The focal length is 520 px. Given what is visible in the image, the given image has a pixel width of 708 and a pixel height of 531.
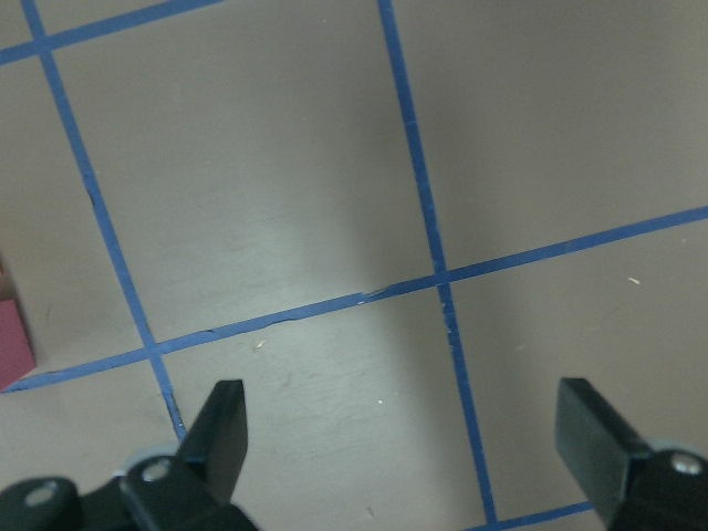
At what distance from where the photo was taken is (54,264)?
399 mm

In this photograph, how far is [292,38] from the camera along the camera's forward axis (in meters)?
0.36

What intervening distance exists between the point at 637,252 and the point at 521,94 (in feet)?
0.51

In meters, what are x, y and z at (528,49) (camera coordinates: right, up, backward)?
(0.117, 0.153, -0.367)

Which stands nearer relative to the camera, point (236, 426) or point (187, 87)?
point (236, 426)

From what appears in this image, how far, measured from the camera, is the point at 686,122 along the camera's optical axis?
0.38 meters

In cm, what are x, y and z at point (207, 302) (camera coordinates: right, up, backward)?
(-12.3, -3.1, -40.8)

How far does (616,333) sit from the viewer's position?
0.42 m

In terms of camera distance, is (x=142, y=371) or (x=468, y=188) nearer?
(x=468, y=188)

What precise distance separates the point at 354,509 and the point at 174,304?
0.778 feet

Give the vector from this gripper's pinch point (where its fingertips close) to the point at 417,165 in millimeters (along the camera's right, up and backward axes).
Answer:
(29, 112, -227)

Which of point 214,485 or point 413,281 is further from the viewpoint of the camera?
point 413,281

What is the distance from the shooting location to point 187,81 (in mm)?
369

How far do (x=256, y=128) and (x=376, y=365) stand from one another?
208mm

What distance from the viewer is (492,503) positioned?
1.499 ft

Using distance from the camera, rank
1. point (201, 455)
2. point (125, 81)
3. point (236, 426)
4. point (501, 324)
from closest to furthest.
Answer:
point (201, 455) < point (236, 426) < point (125, 81) < point (501, 324)

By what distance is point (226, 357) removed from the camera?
0.42 metres

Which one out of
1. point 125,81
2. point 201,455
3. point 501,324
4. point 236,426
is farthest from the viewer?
point 501,324

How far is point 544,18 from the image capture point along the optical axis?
0.36 meters

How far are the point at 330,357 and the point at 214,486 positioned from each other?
31.0cm

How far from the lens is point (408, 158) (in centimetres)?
38.5

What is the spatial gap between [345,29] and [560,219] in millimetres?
212

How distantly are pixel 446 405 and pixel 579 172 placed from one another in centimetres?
21.4

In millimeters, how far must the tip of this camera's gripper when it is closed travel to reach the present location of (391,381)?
275

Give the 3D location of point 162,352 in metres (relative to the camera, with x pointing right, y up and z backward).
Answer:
(-0.162, -0.072, -0.418)

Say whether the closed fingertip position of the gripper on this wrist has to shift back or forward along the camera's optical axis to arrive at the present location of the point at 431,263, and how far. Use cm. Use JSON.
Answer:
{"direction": "forward", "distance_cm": 24.5}

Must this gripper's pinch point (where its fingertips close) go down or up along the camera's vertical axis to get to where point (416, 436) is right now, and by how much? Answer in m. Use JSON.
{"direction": "down", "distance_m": 0.108}
